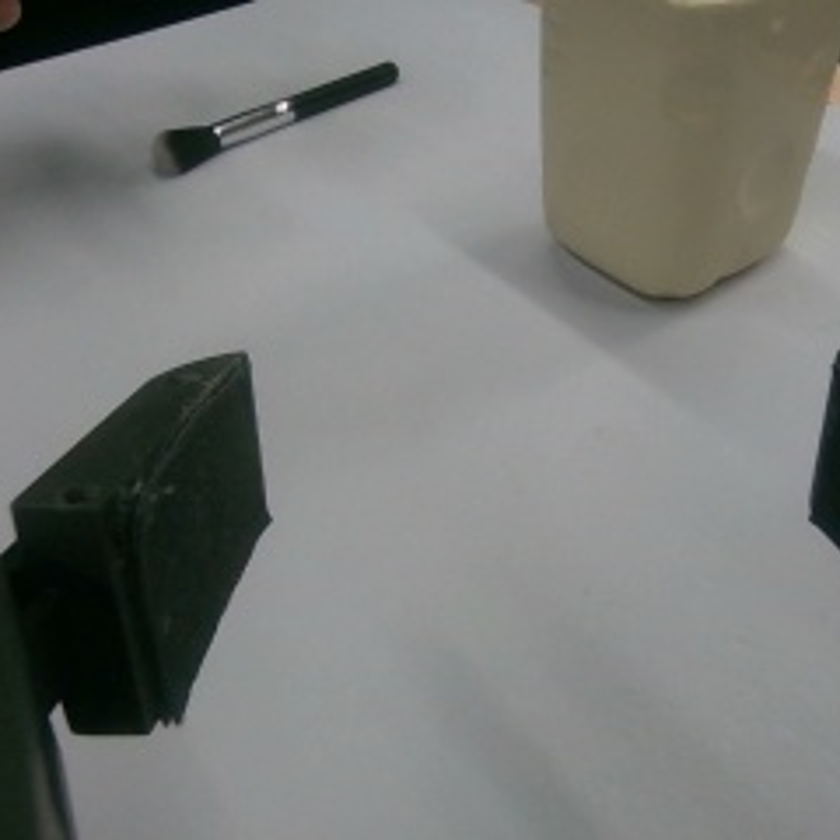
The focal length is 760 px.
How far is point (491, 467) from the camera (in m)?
0.237
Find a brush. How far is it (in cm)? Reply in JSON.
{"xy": [271, 117], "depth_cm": 41.2}
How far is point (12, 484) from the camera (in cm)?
24.4
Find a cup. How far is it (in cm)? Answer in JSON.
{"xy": [691, 120], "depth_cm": 23.5}
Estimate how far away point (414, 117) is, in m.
0.418
